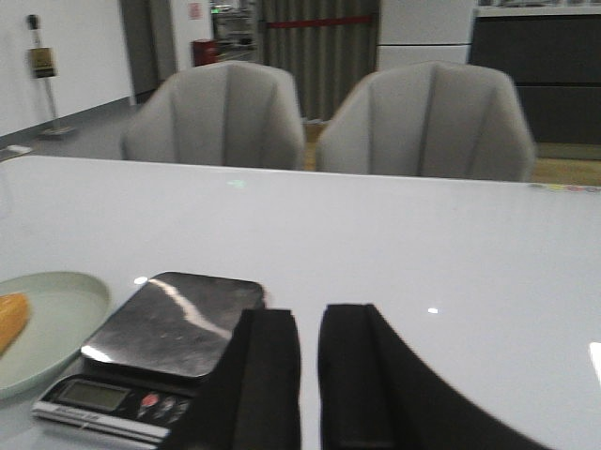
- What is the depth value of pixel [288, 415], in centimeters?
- Roughly 7.2 cm.
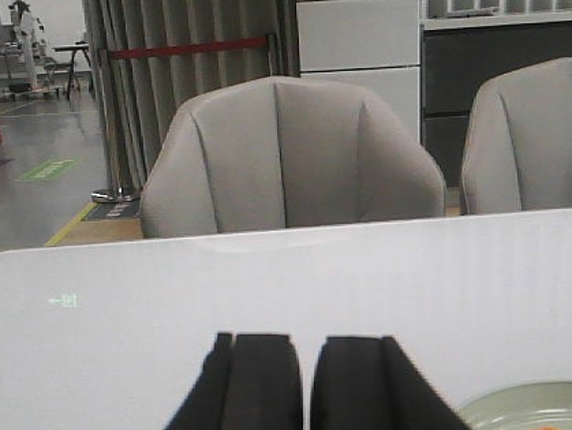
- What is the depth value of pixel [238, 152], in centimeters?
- Roughly 114.9 cm.
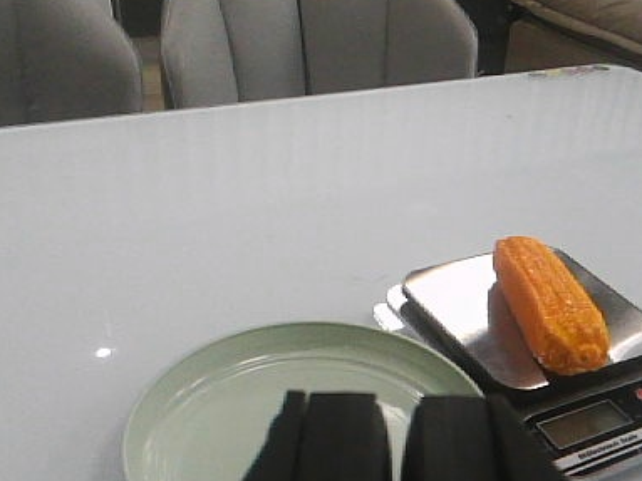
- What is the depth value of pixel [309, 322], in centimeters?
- Roughly 52.4 cm.
